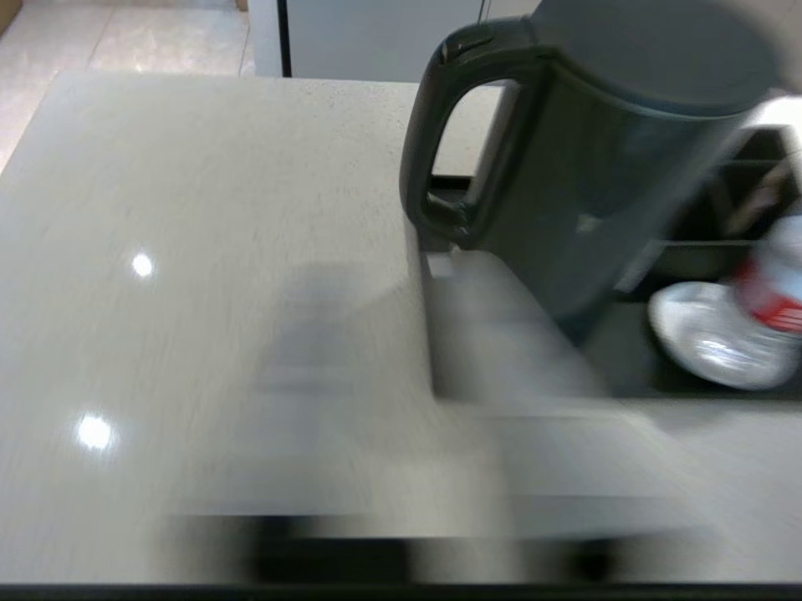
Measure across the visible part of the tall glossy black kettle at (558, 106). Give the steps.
Actual size ≈ 16.7 cm
Opposite edges: (459, 30), (682, 202)
Size in pixels = √((682 − 459)² + (202 − 30)²) = 282 px
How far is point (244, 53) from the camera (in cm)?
202.0
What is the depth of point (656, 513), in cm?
38.9
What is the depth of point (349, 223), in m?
0.54
